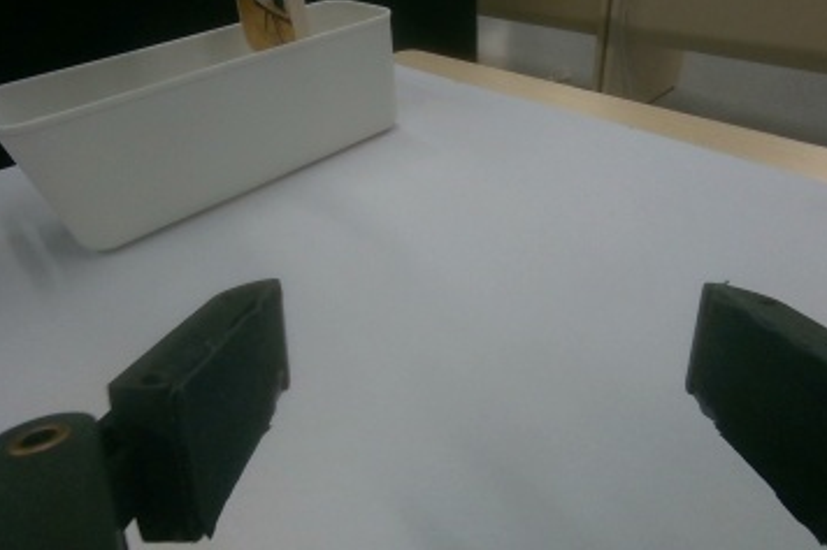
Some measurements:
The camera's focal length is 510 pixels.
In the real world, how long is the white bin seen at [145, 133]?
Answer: 25.4 centimeters
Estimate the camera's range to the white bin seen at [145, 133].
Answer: 31.4 centimeters
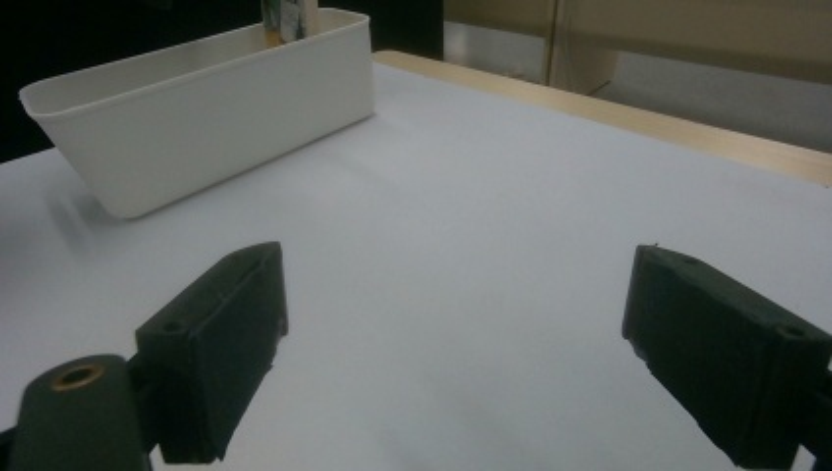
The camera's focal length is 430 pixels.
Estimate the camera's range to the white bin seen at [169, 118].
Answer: 31.8 centimeters
